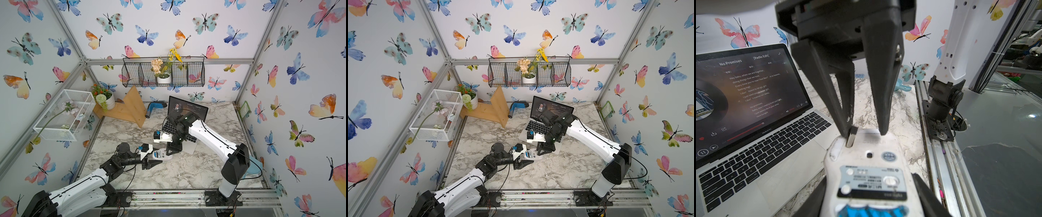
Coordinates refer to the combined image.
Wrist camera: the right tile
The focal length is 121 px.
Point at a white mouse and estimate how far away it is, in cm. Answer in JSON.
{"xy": [870, 169], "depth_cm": 8.0}
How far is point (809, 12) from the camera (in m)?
0.071
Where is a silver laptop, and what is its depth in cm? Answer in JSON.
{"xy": [752, 150], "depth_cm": 31.1}
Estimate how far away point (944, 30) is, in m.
0.545
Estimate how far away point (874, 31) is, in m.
0.066
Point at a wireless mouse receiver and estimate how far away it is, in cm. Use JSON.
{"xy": [851, 138], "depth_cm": 10.0}
